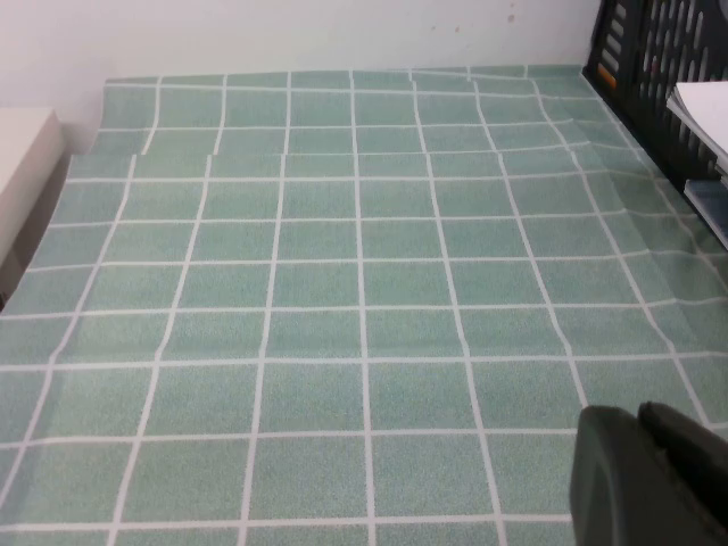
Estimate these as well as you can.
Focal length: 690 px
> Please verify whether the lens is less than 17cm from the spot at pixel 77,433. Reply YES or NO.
NO
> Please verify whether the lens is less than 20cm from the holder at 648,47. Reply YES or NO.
NO
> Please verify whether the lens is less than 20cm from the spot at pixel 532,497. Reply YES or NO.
NO
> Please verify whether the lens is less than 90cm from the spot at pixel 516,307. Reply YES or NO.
YES
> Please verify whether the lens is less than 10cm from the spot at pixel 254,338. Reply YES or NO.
NO
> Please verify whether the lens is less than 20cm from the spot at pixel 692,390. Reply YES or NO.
NO
